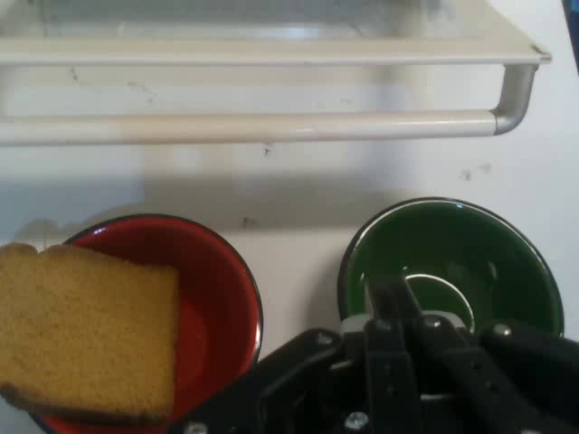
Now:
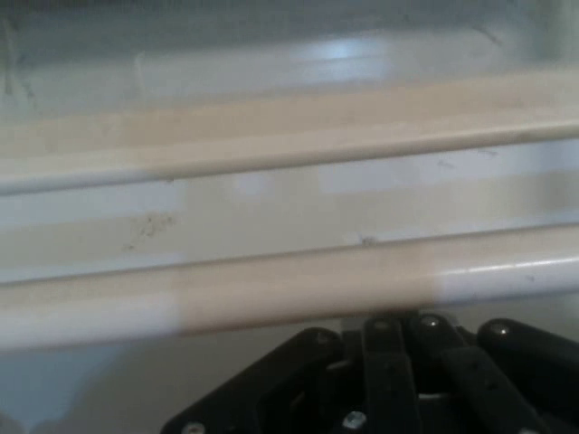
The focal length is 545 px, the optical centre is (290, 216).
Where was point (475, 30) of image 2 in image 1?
[350, 26]
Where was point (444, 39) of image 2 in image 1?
[331, 30]
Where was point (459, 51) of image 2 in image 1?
[339, 38]
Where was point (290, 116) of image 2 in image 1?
[218, 48]
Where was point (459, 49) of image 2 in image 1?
[339, 37]
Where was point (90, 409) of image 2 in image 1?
[99, 221]
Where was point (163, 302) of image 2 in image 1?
[158, 127]
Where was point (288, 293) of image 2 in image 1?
[213, 128]
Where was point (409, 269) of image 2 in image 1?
[267, 123]
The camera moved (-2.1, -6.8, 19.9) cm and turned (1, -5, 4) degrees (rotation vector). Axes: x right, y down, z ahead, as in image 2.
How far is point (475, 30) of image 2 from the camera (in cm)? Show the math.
Same point in image 1: (350, 26)
Lens distortion: small
Corrected for the turn = (350, 26) rotated by (-1, 5, -4) degrees = (385, 29)
Shift in x = 385 - 475 = -90 px
Pixels from centre = 385 - 290 = 95 px
Depth = (focal length * move right - pixels from centre * move ahead) / shift = (545 * (-2.1) - 95 * 19.9) / (-90) = (-1144.5 - 1890.5) / (-90) = -3035 / (-90) = 33.7 cm
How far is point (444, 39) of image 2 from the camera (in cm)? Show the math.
Same point in image 1: (331, 30)
Lens distortion: small
Corrected for the turn = (331, 30) rotated by (-1, 5, -4) degrees = (366, 35)
Shift in x = 366 - 444 = -78 px
Pixels from centre = 366 - 290 = 76 px
Depth = (focal length * move right - pixels from centre * move ahead) / shift = (545 * (-2.1) - 76 * 19.9) / (-78) = (-1144.5 - 1512.4) / (-78) = -2656.9 / (-78) = 34.1 cm
